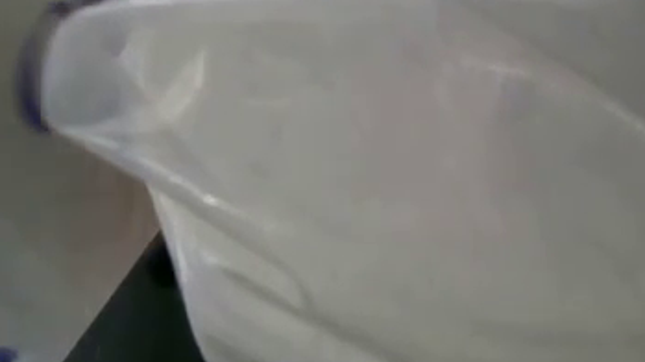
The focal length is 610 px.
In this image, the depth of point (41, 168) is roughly 127 millimeters.
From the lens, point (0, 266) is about 131 millimeters away.
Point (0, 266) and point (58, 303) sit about 18 millimeters from each other.
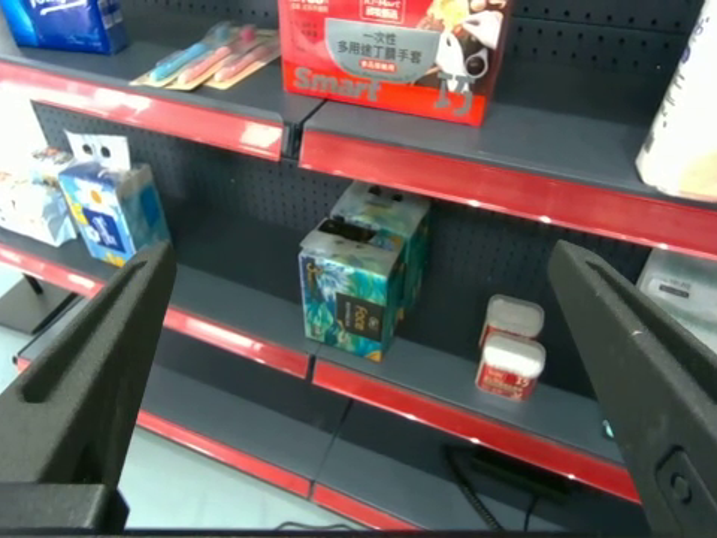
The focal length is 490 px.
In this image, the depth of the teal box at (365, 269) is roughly 651 millimeters.
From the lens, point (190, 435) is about 983 millimeters away.
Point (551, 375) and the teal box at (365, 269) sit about 353 millimeters from each other.
